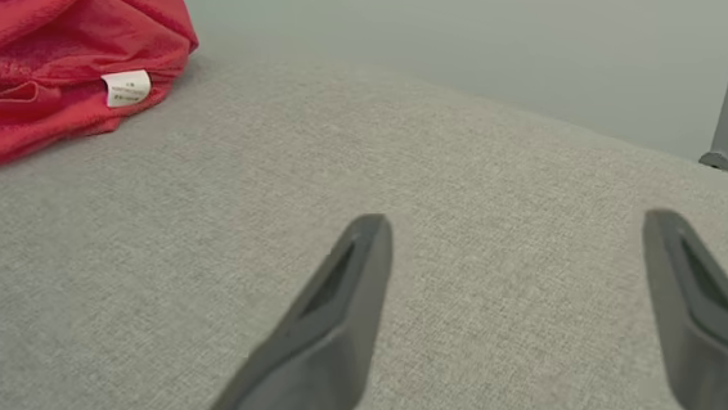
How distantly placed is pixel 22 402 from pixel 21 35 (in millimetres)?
233

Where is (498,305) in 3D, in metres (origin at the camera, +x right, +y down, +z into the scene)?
(0.057, 0.043, 0.266)

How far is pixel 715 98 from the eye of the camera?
61.0cm

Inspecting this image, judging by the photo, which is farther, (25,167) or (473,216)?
(25,167)

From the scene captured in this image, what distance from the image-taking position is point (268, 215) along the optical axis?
33.1cm

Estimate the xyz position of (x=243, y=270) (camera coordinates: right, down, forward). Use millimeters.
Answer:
(-52, 29, 299)

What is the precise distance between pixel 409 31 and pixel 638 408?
0.71 m

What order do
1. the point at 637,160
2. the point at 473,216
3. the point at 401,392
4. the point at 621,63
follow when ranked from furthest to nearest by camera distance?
1. the point at 621,63
2. the point at 637,160
3. the point at 473,216
4. the point at 401,392

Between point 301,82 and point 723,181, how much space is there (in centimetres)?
30.5

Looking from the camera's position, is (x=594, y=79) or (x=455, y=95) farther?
(x=594, y=79)

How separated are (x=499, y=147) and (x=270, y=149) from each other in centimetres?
13.8

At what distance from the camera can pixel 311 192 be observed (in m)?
0.35

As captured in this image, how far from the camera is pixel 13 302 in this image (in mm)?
298

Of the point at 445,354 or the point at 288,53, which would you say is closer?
the point at 445,354

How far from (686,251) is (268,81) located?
425 millimetres

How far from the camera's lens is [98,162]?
0.39 m

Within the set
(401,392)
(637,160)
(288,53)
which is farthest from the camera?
(288,53)

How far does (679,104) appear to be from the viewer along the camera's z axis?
64.0cm

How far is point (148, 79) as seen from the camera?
44.0 centimetres

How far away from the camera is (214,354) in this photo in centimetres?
26.1

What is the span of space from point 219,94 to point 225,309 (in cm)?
22.6

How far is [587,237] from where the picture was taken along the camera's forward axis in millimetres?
301

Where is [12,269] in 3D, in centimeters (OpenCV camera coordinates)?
(-15.5, 2.8, 31.7)
